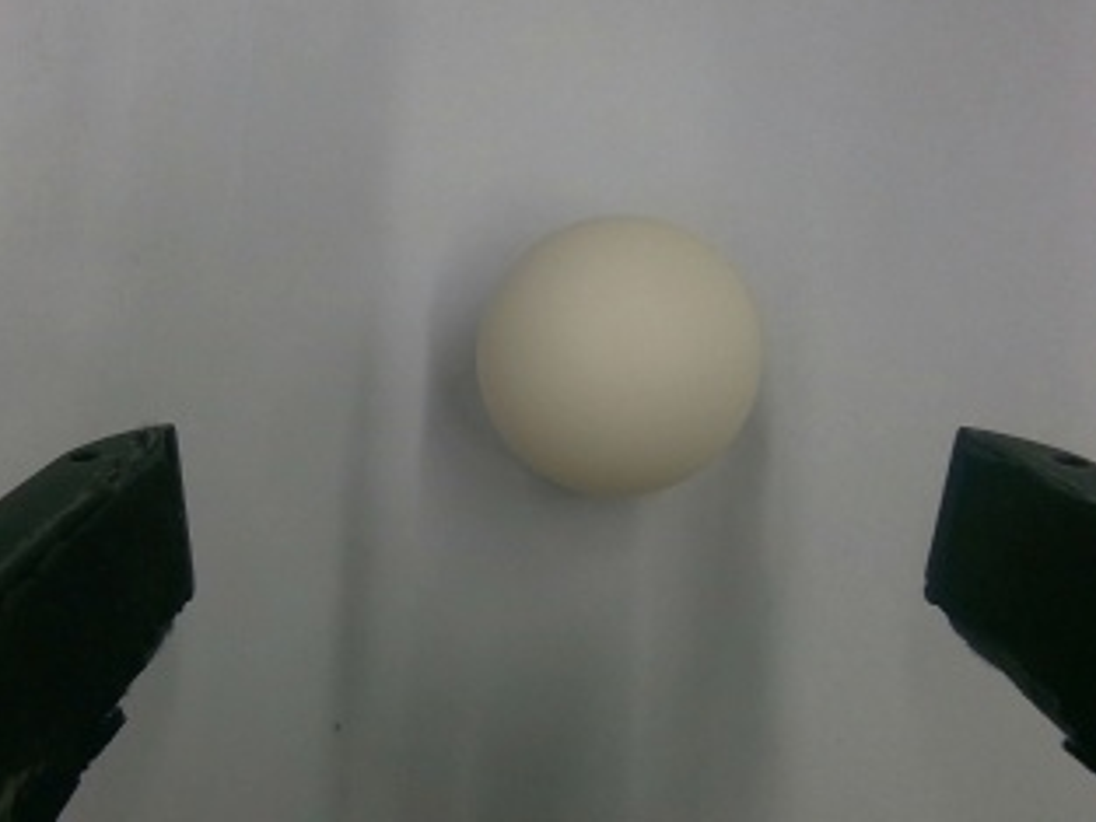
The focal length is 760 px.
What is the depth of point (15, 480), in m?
0.144
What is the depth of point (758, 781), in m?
0.129
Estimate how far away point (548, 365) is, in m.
0.100
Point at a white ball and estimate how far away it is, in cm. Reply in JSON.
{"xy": [621, 355], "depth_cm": 9.7}
